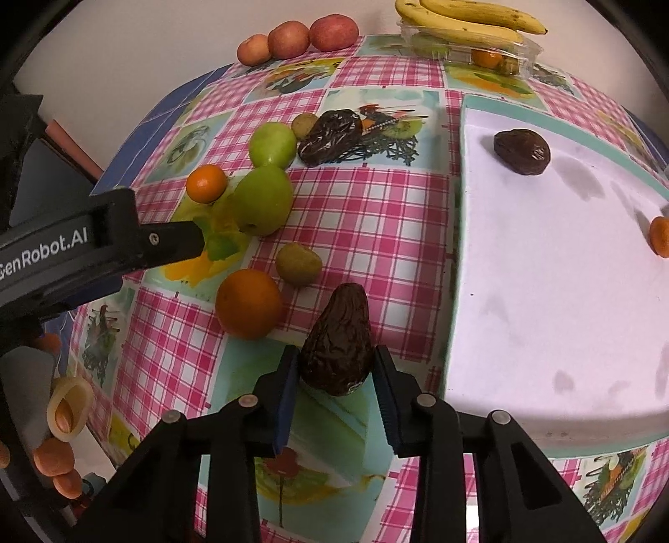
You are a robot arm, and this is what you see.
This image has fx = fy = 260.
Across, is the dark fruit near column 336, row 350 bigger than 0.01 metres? Yes
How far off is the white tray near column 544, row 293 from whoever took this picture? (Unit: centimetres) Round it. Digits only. 11
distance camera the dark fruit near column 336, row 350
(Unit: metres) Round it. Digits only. 0.10
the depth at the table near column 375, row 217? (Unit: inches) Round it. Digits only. 6
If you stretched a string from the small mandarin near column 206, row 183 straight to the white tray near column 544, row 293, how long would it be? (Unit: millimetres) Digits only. 238
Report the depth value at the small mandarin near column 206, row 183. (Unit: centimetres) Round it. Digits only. 17
